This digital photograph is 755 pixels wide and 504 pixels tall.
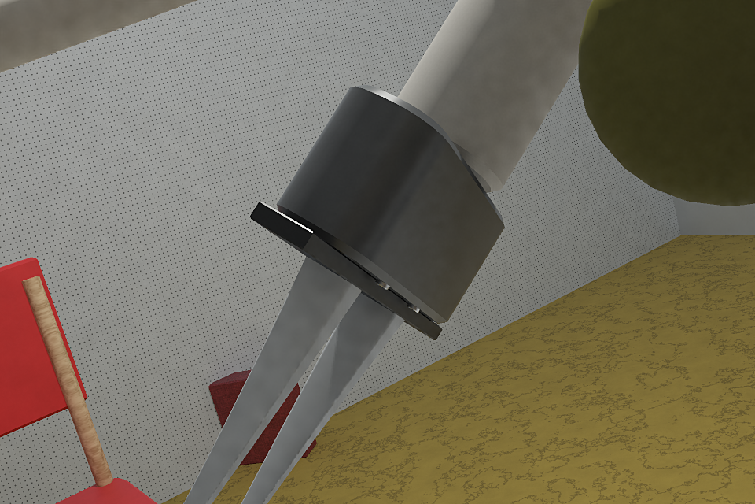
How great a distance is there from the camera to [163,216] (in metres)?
2.471

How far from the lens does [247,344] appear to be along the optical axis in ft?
8.583

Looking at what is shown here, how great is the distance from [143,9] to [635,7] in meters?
0.095

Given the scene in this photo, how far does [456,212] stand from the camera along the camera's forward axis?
301 millimetres

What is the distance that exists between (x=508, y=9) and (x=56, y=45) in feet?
0.618

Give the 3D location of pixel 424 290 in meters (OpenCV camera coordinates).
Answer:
(0.017, 0.014, 0.310)

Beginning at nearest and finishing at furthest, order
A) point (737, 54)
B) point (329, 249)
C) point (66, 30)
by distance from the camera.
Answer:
1. point (66, 30)
2. point (737, 54)
3. point (329, 249)

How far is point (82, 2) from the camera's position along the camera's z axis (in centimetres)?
13.9

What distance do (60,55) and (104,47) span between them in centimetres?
12.0

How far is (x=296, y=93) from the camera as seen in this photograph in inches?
106.11

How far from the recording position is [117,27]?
0.145 meters

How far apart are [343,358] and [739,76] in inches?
7.66

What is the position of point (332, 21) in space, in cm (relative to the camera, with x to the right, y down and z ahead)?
(-14.2, -72.3, 276.0)

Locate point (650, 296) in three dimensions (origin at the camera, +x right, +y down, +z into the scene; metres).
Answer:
(0.945, 0.154, 3.036)

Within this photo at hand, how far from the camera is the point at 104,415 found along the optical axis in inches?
94.08

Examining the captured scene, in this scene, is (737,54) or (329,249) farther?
(329,249)

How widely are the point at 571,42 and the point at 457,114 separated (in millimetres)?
49

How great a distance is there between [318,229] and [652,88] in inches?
4.59

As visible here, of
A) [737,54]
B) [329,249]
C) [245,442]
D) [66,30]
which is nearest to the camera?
[66,30]

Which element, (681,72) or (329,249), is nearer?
(681,72)

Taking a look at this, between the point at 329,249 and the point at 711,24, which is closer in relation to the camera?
the point at 711,24

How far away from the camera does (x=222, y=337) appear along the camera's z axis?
2.574 m

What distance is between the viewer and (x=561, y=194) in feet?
10.856
